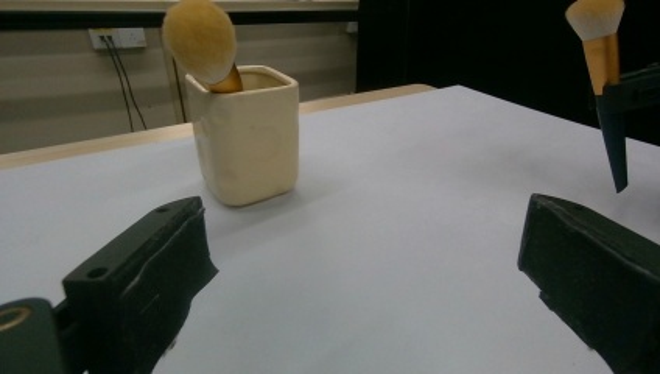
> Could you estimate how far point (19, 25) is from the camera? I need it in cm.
about 81.0 centimetres
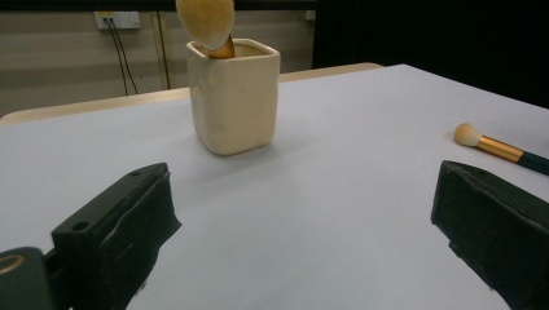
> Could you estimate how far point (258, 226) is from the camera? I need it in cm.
about 23.6 centimetres
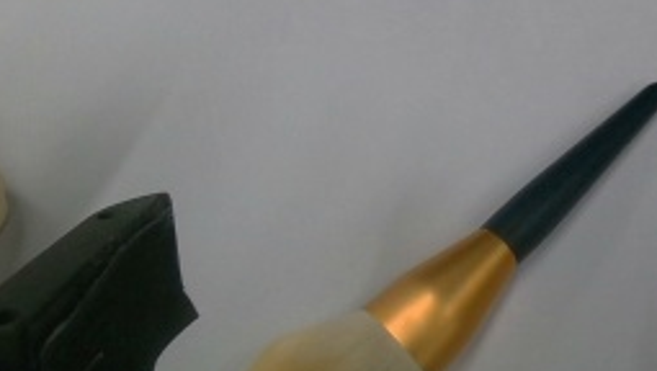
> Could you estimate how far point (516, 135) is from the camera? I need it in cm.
about 20.3 centimetres
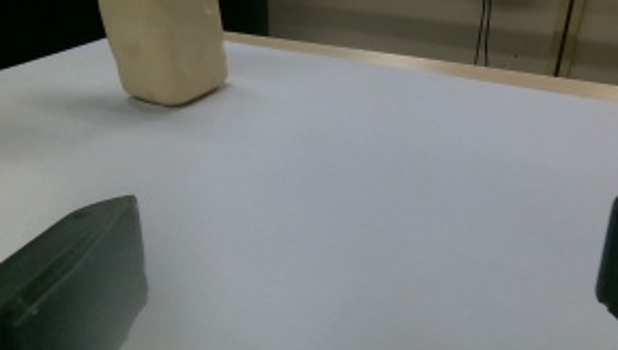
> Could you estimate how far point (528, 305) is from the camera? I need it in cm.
about 20.3 centimetres
